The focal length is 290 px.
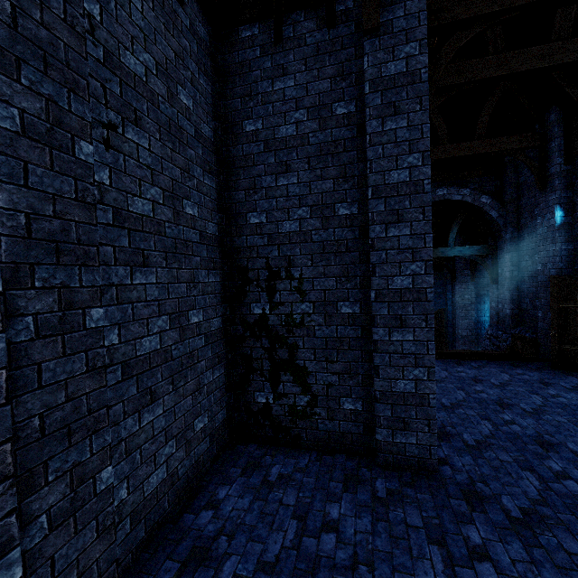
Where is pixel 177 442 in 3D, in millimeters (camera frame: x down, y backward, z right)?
(1973, -3703, -1429)

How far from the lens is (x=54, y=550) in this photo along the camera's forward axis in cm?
225

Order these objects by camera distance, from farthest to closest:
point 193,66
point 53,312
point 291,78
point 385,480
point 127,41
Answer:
point 291,78, point 193,66, point 385,480, point 127,41, point 53,312

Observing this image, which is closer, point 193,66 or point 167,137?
point 167,137

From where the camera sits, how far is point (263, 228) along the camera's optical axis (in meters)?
4.90

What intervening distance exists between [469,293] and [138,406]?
18766 mm

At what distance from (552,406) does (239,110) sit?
27.6 feet

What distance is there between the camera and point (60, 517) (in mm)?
2293

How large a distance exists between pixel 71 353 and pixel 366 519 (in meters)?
3.61

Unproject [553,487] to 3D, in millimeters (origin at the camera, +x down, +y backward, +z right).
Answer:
(2588, -3773, 3449)

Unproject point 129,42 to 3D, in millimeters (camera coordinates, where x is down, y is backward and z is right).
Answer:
(-2669, -3135, -1729)

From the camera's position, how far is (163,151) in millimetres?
3623

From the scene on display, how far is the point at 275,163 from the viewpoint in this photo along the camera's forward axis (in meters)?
4.80

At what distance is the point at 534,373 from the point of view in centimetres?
795

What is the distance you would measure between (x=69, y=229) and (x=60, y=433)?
65.1 inches

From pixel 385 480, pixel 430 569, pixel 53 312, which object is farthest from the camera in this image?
pixel 385 480

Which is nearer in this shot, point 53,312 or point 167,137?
point 53,312

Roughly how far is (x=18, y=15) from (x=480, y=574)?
6.05 m

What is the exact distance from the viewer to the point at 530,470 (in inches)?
161

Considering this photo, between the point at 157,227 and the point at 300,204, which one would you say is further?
the point at 300,204

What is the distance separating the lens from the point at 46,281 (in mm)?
2248

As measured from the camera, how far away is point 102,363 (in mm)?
2697

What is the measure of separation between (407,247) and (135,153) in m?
3.58
